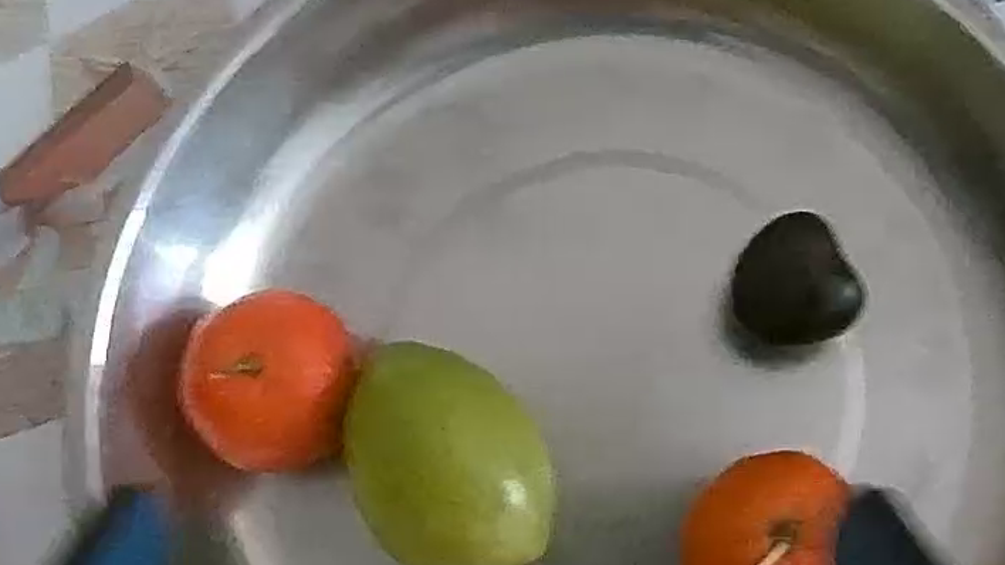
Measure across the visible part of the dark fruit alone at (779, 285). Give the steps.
True size ≈ 2.7 cm
Edge pixels: (752, 237), (818, 351)
Apparent size = √((818 − 752)² + (351 − 237)²) = 132 px
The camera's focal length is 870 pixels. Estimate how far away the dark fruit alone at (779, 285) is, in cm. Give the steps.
Distance from the camera = focal length × true size ÷ apparent size = 870 × 2.7 ÷ 132 = 17.8 cm
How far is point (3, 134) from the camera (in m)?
0.238
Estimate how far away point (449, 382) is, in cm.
16.3
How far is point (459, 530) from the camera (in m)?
0.154
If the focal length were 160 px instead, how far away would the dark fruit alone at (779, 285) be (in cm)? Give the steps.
Distance from the camera = focal length × true size ÷ apparent size = 160 × 2.7 ÷ 132 = 3.3 cm
